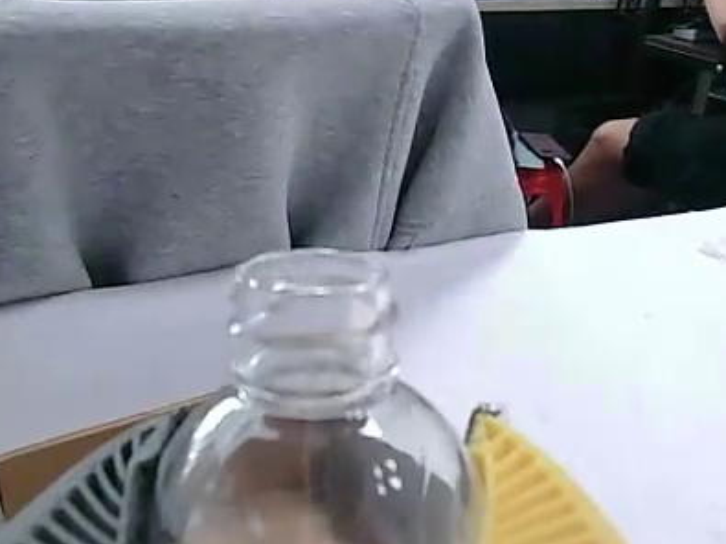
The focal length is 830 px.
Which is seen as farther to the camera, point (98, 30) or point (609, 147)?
point (609, 147)

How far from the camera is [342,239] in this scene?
536mm

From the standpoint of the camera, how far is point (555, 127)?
5.819 ft

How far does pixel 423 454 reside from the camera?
10.4 centimetres

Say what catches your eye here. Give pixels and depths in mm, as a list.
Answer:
- bottle (313, 471): 99 mm

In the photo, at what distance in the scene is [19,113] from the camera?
0.372 m

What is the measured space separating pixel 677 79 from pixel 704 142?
241mm

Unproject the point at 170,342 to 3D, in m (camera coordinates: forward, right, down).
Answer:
(0.447, -0.106, 0.039)

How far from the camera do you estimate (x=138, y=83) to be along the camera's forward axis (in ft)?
1.294

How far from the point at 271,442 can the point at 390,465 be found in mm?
15

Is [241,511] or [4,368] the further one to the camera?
[4,368]

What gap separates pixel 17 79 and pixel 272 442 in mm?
317

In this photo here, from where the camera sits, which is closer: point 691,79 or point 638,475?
point 638,475

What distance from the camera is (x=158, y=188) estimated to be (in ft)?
1.464

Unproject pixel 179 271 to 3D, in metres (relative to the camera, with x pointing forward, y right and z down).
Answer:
(0.496, -0.112, -0.001)

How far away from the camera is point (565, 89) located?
1765 mm

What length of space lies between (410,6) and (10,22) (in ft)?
0.680

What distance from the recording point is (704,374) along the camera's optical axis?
472 millimetres
